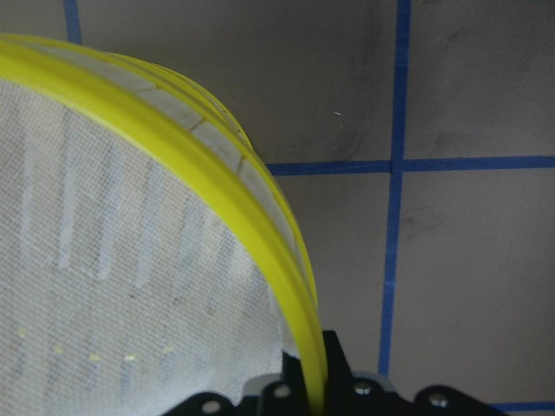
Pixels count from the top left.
Does point (256, 256) lie farther from the camera than point (48, 388)?
No
What's the z-distance of point (461, 181) from the camera?
32.3 centimetres
Calculate the distance from point (79, 71) to point (256, 256).
5.8 centimetres
Need depth of point (79, 71) from the camera.
8.9 centimetres
How far back from point (84, 398) is point (350, 178) along the optical axis?
17.2 centimetres
i need the depth for point (58, 298)
13.9 centimetres
I'd like to know the distance between point (84, 398) and point (58, 298).
4.2 centimetres
